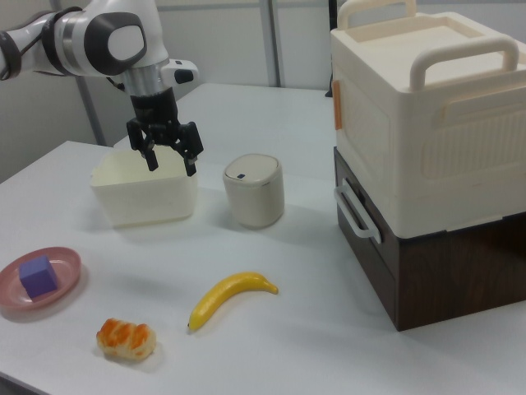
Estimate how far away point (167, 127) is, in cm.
89.7
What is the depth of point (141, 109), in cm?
86.7
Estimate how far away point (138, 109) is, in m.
0.871
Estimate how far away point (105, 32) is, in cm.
72.0
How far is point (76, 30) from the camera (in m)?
0.721
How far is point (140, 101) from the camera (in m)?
0.858
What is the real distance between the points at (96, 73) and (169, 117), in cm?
16.2
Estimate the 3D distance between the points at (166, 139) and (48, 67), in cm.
22.6
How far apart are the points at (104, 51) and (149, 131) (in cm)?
20.8
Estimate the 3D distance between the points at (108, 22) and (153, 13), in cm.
10.2
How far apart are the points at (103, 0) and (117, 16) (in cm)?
3.6
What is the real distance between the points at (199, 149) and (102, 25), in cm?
27.4
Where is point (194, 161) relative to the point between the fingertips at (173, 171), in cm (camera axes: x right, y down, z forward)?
4.6, -1.6, -3.6
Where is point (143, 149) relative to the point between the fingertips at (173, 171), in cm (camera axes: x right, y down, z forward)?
-5.4, -4.2, -1.3
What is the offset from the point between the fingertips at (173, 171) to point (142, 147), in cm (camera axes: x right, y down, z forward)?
-5.6, -4.5, -1.4
